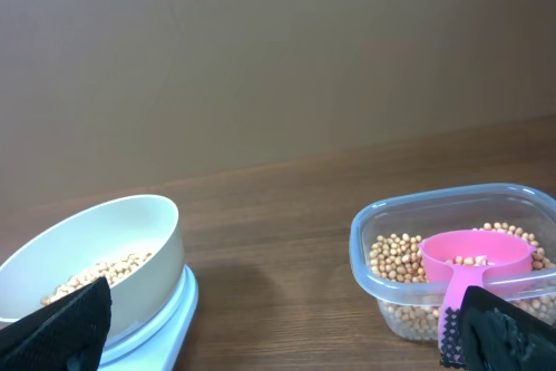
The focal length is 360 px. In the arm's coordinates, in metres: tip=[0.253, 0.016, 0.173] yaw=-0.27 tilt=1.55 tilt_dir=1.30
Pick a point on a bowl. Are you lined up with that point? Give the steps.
Bowl: at (100, 247)
Where the gripper would land if lowered vertically: below the image
Gap right in the image ≈ -0.237 m
Gap up in the image ≈ 0.246 m
Image right, in the arm's axes = (cos(yaw), sin(yaw)) = (cos(-0.27), sin(-0.27)) = (0.964, -0.267)
Image up, in the arm's axes = (-sin(yaw), cos(yaw)) = (0.267, 0.964)
Move = gap right × image right + gap up × image up = -0.237 × (0.964, -0.267) + 0.246 × (0.267, 0.964) = (-0.163, 0.300) m
Goal = tip + move = (0.253, 0.016) + (-0.163, 0.300) = (0.090, 0.316) m
Length of the move = √((-0.163)² + 0.300²) = 0.341 m
Lined up (within 0.02 m)? 0.341 ≥ 0.02, so no
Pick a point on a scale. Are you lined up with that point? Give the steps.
Scale: at (175, 302)
Where the gripper would land if lowered vertically: below the image
Gap right in the image ≈ -0.139 m
Gap up in the image ≈ 0.173 m
Image right, in the arm's axes = (cos(yaw), sin(yaw)) = (cos(-0.27), sin(-0.27)) = (0.964, -0.267)
Image up, in the arm's axes = (-sin(yaw), cos(yaw)) = (0.267, 0.964)
Move = gap right × image right + gap up × image up = -0.139 × (0.964, -0.267) + 0.173 × (0.267, 0.964) = (-0.088, 0.204) m
Goal = tip + move = (0.253, 0.016) + (-0.088, 0.204) = (0.165, 0.220) m
Length of the move = √((-0.088)² + 0.204²) = 0.222 m
Lined up (within 0.02 m)? 0.222 ≥ 0.02, so no
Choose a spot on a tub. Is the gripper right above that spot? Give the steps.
Tub: at (380, 262)
Where the gripper would land if lowered vertically: below the image
Gap right in the image ≈ 0.048 m
Gap up in the image ≈ 0.177 m
Image right, in the arm's axes = (cos(yaw), sin(yaw)) = (cos(-0.27), sin(-0.27)) = (0.964, -0.267)
Image up, in the arm's axes = (-sin(yaw), cos(yaw)) = (0.267, 0.964)
Move = gap right × image right + gap up × image up = 0.048 × (0.964, -0.267) + 0.177 × (0.267, 0.964) = (0.094, 0.158) m
Goal = tip + move = (0.253, 0.016) + (0.094, 0.158) = (0.347, 0.174) m
Length of the move = √(0.094² + 0.158²) = 0.184 m
Lined up (within 0.02 m)? 0.184 ≥ 0.02, so no
